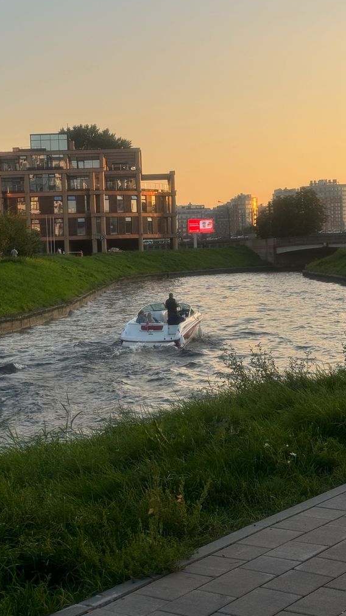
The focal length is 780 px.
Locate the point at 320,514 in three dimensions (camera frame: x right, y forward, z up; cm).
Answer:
(112, 594, -156)

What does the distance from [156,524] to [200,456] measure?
173cm

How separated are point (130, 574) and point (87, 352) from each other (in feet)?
64.8

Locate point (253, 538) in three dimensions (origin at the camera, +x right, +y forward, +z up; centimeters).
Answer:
(56, 552, -161)

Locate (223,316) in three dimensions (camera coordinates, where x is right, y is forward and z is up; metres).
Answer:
(2.33, 36.14, -0.38)

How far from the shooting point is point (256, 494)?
652 cm

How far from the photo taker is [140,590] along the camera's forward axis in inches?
189

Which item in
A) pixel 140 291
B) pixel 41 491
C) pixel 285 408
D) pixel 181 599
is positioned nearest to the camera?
pixel 181 599

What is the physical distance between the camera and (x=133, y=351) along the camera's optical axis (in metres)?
24.4

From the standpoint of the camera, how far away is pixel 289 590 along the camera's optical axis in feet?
15.1

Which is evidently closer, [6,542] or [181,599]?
[181,599]

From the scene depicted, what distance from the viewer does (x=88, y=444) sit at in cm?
909

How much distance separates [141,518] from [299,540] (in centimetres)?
120

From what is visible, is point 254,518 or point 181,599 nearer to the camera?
point 181,599

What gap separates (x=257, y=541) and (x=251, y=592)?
0.87 metres

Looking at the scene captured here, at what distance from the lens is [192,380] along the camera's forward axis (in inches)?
729

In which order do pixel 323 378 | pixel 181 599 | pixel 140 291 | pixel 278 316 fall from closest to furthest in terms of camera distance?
pixel 181 599 → pixel 323 378 → pixel 278 316 → pixel 140 291

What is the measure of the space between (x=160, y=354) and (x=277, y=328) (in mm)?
7358

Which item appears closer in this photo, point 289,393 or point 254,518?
point 254,518

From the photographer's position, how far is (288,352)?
22541mm

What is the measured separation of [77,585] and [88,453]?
316 cm

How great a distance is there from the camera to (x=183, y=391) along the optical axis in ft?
55.8

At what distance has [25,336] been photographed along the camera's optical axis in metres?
30.9
